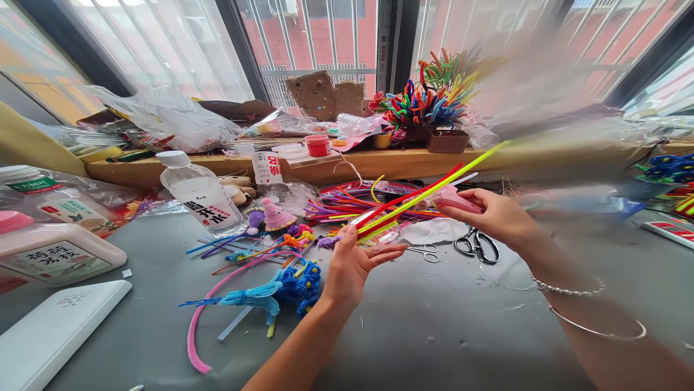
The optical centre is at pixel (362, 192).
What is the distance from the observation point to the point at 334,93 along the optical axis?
0.902m

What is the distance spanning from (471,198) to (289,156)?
413mm

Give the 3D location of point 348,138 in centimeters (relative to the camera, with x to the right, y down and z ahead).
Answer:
(-5.1, -26.6, 63.7)

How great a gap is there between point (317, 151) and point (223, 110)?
650 mm

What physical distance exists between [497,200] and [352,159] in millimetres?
369

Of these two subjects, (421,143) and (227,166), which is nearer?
(227,166)

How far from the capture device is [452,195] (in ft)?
0.784

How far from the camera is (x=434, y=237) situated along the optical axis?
1.155 feet

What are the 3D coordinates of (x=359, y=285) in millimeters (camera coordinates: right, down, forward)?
(-3, 140, 195)

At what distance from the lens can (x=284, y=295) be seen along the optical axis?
9.01 inches

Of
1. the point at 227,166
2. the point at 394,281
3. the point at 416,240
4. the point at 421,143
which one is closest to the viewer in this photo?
the point at 394,281

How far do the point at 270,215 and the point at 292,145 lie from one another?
0.891 ft

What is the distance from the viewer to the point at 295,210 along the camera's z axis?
0.398 metres

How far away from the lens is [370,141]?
54.6 centimetres

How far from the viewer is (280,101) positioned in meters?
0.933

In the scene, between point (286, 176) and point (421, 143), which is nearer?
point (286, 176)

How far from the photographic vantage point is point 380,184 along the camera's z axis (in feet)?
1.602

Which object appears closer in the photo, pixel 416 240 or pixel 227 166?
pixel 416 240

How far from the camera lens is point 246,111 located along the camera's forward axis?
73.3 centimetres

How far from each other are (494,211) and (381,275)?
0.211m

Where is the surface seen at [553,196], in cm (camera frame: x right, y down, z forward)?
(48.6, 1.2, 43.7)

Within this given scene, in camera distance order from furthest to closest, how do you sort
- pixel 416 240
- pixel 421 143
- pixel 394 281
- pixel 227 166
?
pixel 421 143
pixel 227 166
pixel 416 240
pixel 394 281

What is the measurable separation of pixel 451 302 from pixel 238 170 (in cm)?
62.5
